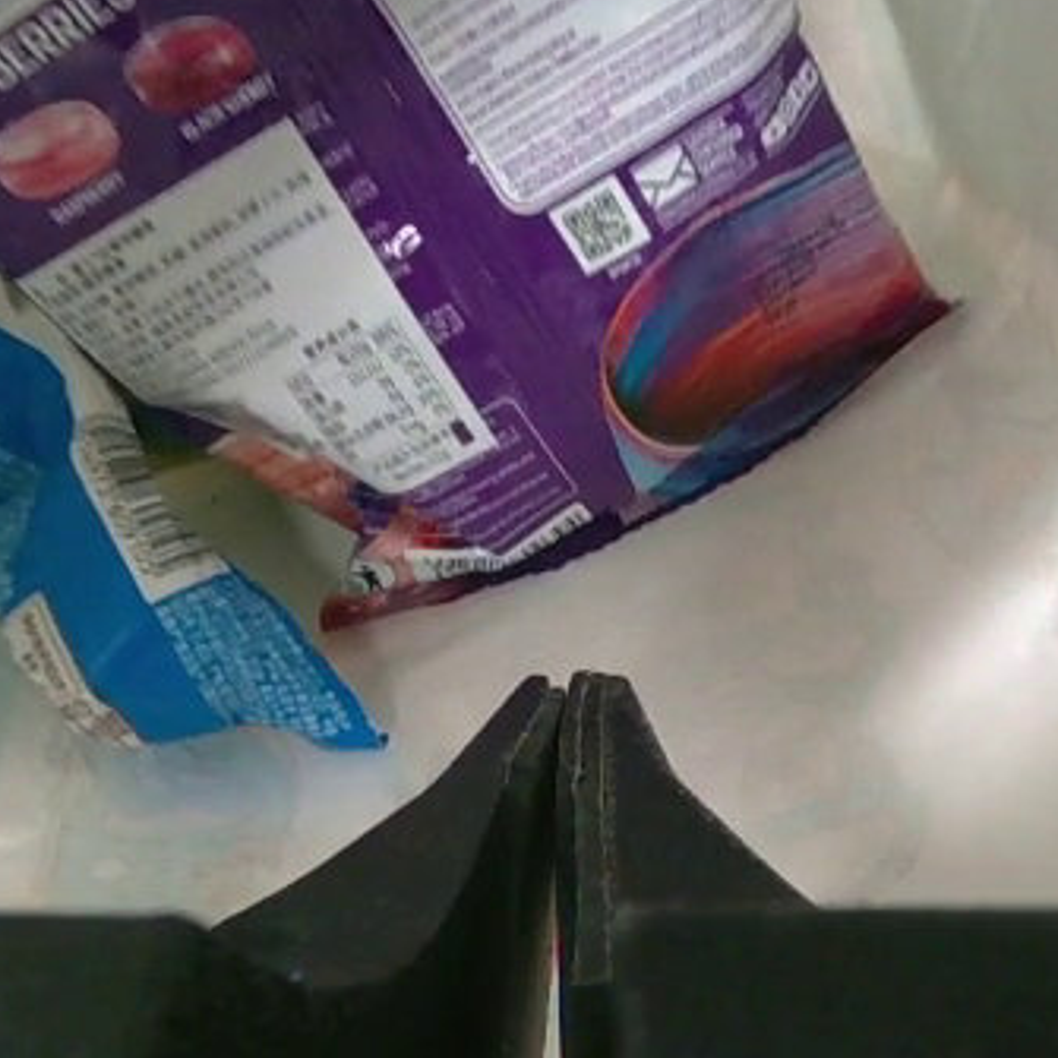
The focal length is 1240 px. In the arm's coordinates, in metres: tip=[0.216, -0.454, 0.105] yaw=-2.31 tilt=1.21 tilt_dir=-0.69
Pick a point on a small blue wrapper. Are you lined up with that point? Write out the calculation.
Small blue wrapper: at (20, 516)
Spot straight below the gripper: (645, 797)
Error right in the image ≈ -0.104 m
Error up in the image ≈ 0.044 m
Image right, in the arm's axes = (cos(yaw), sin(yaw)) = (cos(-2.31), sin(-2.31)) = (-0.674, -0.739)
Image up, in the arm's axes = (-sin(yaw), cos(yaw)) = (0.739, -0.674)
Move = error right × image right + error up × image up = -0.104 × (-0.674, -0.739) + 0.044 × (0.739, -0.674) = (0.103, 0.047) m
Goal = tip + move = (0.216, -0.454) + (0.103, 0.047) = (0.319, -0.407) m
Length of the move = √(0.103² + 0.047²) = 0.113 m
Lined up (within 0.02 m)? 0.113 ≥ 0.02, so no
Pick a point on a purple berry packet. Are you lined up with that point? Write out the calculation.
Purple berry packet: at (367, 124)
Spot straight below the gripper: (645, 797)
Error right in the image ≈ -0.035 m
Error up in the image ≈ 0.094 m
Image right, in the arm's axes = (cos(yaw), sin(yaw)) = (cos(-2.31), sin(-2.31)) = (-0.674, -0.739)
Image up, in the arm's axes = (-sin(yaw), cos(yaw)) = (0.739, -0.674)
Move = error right × image right + error up × image up = -0.035 × (-0.674, -0.739) + 0.094 × (0.739, -0.674) = (0.093, -0.037) m
Goal = tip + move = (0.216, -0.454) + (0.093, -0.037) = (0.309, -0.491) m
Length of the move = √(0.093² + (-0.037)²) = 0.100 m
Lined up (within 0.02 m)? 0.100 ≥ 0.02, so no
